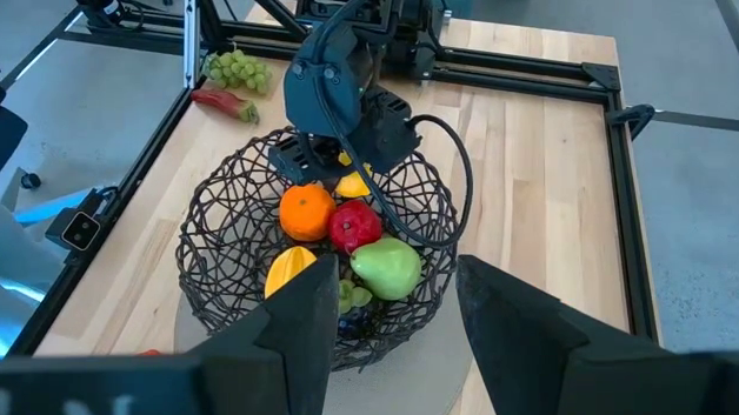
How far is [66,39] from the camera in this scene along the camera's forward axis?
7.054ft

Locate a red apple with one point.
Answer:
(354,227)

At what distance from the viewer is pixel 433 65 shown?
0.70 meters

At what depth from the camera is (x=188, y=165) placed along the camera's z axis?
61.8 cm

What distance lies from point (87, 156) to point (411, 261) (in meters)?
1.87

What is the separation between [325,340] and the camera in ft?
0.27

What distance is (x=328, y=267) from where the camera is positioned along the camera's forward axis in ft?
0.31

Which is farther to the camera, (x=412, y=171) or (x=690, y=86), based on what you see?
(x=690, y=86)

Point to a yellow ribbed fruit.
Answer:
(287, 272)

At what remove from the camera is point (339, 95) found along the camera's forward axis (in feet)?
1.05

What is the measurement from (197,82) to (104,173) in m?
1.27

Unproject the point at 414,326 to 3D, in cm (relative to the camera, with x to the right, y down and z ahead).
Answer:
(4.5, 11.8, 37.7)

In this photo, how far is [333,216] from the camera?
0.49 meters

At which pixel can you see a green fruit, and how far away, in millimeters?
(387, 268), 429 millimeters

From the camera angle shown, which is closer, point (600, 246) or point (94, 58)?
point (600, 246)

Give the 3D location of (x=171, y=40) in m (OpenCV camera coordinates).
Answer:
(-0.409, -0.345, 0.777)

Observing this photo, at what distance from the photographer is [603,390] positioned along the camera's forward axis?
0.172 feet

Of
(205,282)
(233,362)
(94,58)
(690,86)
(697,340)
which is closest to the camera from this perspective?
(233,362)

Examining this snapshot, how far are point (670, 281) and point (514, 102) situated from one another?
3.471 feet

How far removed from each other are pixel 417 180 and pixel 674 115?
1681 mm
